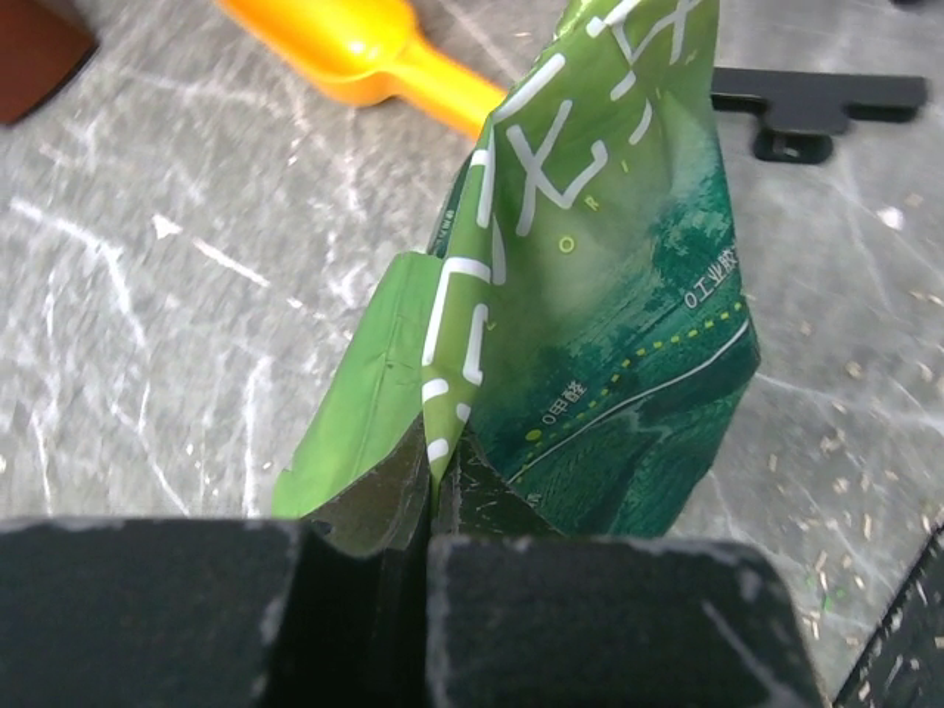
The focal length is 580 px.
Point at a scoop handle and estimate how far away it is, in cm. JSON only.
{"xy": [437, 84], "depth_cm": 27.5}
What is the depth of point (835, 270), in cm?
25.8
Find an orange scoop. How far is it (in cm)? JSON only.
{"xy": [362, 50], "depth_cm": 28.4}
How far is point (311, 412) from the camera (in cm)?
30.7
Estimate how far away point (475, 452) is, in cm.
11.3
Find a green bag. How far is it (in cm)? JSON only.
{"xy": [587, 338], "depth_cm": 15.7}
